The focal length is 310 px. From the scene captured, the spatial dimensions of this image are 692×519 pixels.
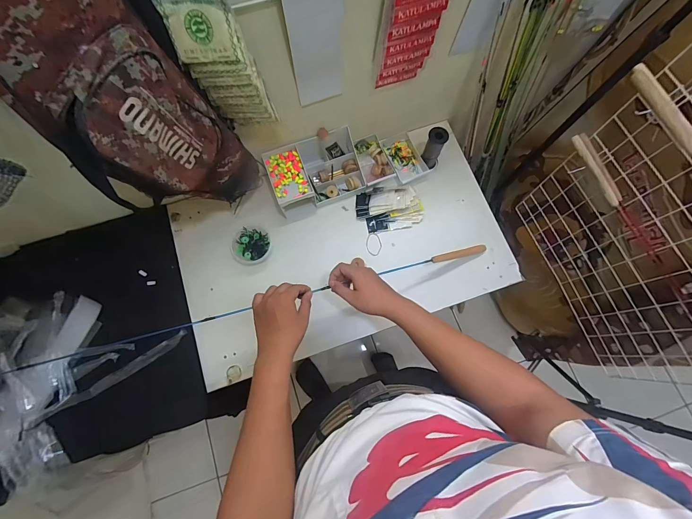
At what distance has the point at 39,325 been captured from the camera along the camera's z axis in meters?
0.722

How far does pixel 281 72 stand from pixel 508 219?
3.287 feet

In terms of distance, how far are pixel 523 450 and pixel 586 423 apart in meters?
0.099

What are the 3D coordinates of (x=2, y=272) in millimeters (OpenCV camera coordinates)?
(-820, 31, 742)

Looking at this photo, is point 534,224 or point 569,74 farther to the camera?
point 534,224

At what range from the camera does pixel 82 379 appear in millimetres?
702

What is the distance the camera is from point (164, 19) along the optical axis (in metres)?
0.416

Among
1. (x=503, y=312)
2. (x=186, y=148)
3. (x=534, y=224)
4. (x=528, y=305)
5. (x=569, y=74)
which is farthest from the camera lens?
(x=503, y=312)

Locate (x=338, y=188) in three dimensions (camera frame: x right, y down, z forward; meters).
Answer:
(-0.020, -0.189, 0.834)

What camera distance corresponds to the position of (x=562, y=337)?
1.122m

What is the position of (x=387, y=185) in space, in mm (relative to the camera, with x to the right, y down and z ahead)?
(113, -201, 840)

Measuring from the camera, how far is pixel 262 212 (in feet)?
2.730

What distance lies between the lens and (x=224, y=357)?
0.737m

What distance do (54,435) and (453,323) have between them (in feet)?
4.500

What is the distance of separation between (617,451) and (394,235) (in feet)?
1.972

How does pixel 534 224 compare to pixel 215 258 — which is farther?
pixel 534 224

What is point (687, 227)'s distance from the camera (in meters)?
0.652

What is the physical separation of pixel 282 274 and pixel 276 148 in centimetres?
31.2

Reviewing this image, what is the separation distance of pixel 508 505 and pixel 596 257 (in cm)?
87.8

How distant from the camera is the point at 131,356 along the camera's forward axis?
0.728 m

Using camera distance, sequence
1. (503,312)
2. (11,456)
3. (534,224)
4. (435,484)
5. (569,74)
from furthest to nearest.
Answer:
(503,312) > (534,224) > (569,74) > (11,456) > (435,484)

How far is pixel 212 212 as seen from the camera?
83.0cm

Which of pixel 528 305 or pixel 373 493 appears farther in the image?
pixel 528 305
